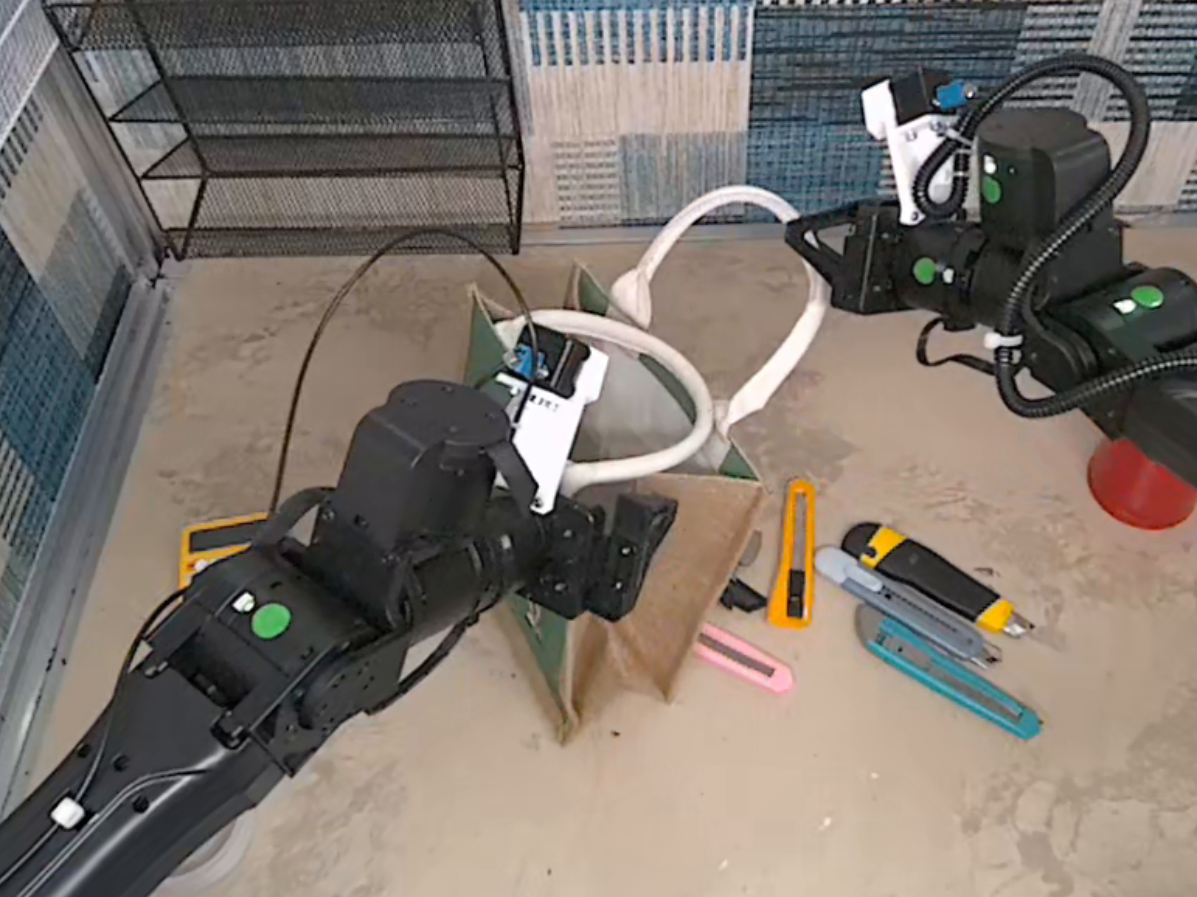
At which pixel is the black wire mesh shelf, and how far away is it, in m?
(270, 76), 1.114 m
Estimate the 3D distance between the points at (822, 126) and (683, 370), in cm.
46.5
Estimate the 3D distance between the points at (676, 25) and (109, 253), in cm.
63.0
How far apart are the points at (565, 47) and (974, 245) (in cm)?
55.1
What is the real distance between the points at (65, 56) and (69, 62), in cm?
0.5
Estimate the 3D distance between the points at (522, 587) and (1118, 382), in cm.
31.6
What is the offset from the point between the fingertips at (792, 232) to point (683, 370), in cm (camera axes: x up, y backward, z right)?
-9.4, -1.7, -7.3
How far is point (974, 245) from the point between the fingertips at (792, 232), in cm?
15.1
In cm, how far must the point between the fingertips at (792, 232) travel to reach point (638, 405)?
17.5
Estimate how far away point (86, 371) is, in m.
1.159
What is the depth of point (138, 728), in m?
0.459
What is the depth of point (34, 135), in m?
1.073
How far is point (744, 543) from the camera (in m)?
0.791
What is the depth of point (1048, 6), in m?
1.082
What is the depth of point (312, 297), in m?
1.184
